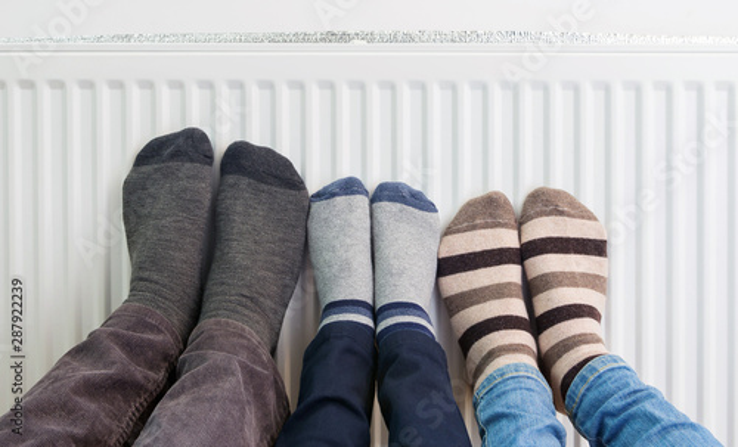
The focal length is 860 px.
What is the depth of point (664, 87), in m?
0.874
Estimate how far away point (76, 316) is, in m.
0.891
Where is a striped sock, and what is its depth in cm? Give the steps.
Position in the image: (564, 282)
Edge pixels: (558, 191), (561, 409)
Apparent size = sqrt((561 - 558)^2 + (409 - 191)^2) = 218 px
Actual size: about 22.7 cm
Distance from the camera = focal length * actual size / apparent size = 860 * 22.7 / 218 = 89.6 cm
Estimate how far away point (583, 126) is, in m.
0.877
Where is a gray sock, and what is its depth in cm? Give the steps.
Position in the image: (169, 224)
Edge pixels: (173, 133), (183, 340)
Apparent size = sqrt((183 - 173)^2 + (340 - 133)^2) = 207 px
Actual size: about 21.3 cm
Distance from the camera = focal length * actual size / apparent size = 860 * 21.3 / 207 = 88.5 cm
